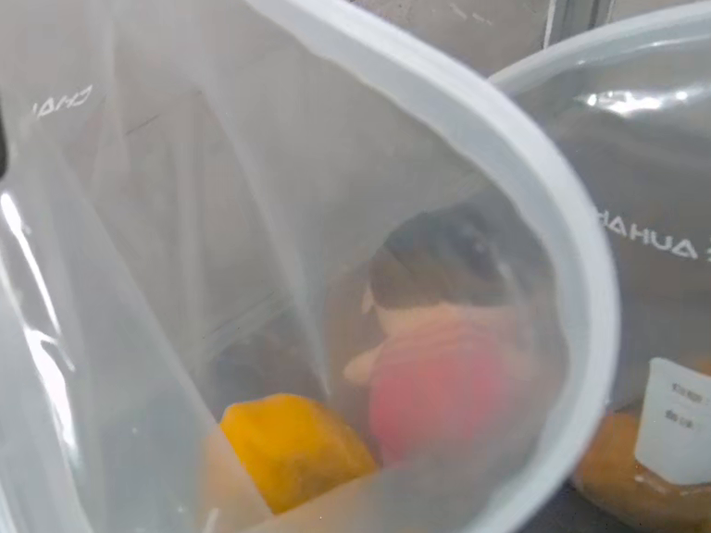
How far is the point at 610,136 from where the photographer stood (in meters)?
0.261

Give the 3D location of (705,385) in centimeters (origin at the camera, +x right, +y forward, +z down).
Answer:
(12.8, 31.3, 4.7)

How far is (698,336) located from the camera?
0.982ft

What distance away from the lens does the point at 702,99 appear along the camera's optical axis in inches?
9.74

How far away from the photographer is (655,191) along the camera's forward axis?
0.269 m

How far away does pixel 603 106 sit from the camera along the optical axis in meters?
0.254

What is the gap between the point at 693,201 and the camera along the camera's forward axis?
10.49 inches

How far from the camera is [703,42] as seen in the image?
0.781 feet

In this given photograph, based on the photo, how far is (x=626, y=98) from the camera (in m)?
0.251

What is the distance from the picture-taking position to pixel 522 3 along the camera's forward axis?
2.256 feet
